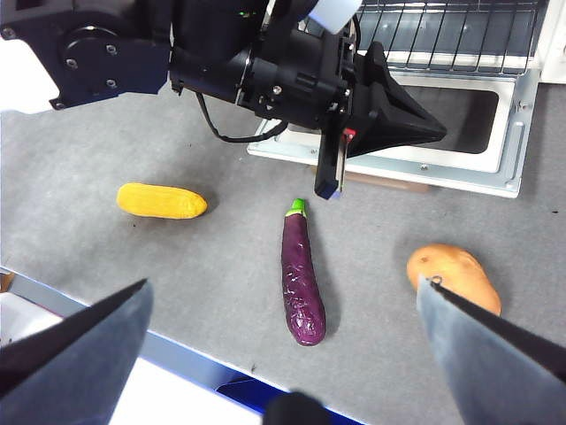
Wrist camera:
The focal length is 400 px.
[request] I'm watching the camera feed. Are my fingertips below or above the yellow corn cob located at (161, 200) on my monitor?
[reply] below
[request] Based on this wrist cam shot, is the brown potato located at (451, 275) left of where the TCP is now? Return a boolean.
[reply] false
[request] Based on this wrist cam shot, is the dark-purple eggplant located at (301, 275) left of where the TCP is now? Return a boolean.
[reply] false
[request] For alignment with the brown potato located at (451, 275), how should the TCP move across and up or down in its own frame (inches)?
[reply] right 5.6, down 4.3
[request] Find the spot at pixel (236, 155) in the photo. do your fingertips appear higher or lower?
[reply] lower
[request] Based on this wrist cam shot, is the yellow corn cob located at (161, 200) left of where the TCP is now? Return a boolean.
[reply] true
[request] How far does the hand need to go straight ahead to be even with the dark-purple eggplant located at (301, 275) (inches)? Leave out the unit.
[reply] 9.7
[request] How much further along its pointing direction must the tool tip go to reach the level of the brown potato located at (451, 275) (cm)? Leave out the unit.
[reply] 19.3
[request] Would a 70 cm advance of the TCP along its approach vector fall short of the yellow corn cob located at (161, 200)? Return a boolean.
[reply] false
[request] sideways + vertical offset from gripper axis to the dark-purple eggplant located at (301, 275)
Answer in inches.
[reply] right 0.5, down 5.5
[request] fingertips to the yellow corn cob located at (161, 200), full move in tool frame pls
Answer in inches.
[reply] left 6.4, down 3.9, forward 14.3
